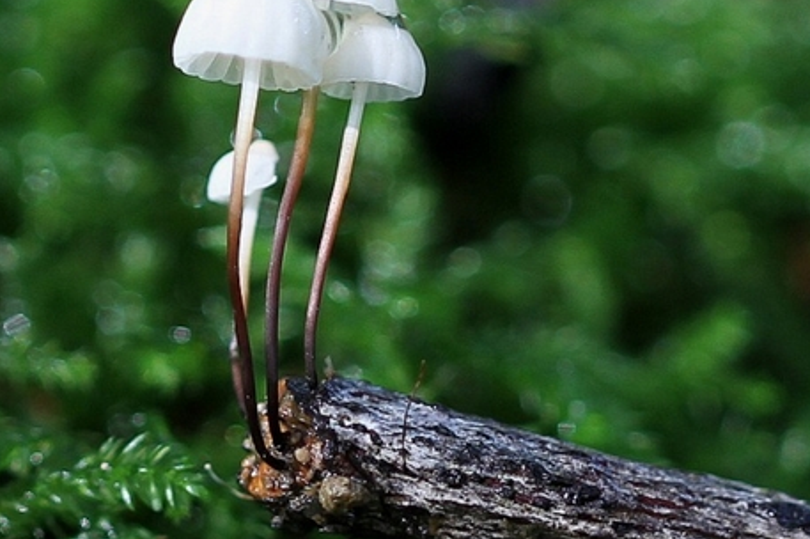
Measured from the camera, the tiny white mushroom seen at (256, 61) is twelve centimetres away.
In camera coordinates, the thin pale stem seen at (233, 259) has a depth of twelve centimetres.
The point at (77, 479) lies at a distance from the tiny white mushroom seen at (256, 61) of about four centimetres.
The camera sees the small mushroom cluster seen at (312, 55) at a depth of twelve centimetres.
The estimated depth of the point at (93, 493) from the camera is thirteen centimetres.
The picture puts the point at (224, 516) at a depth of fourteen centimetres.
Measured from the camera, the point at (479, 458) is twelve centimetres away.
